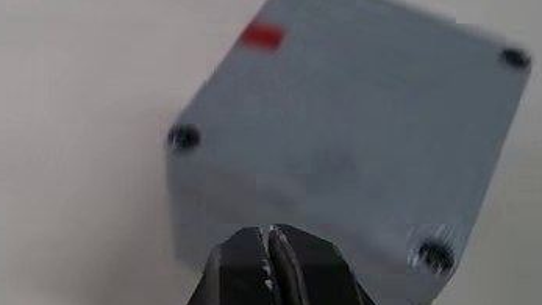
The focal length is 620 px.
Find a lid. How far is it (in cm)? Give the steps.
Location: (356, 130)
Edges: (195, 96), (482, 203)
Size in the image = sqrt((482 - 195)**2 + (203 - 96)**2) = 306 px
True size ~ 7.0 cm
Depth = focal length * true size / size in the image = 620 * 7.0 / 306 = 14.2 cm
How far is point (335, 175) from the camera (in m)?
0.136
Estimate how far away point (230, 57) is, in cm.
15.8
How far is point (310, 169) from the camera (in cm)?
13.6
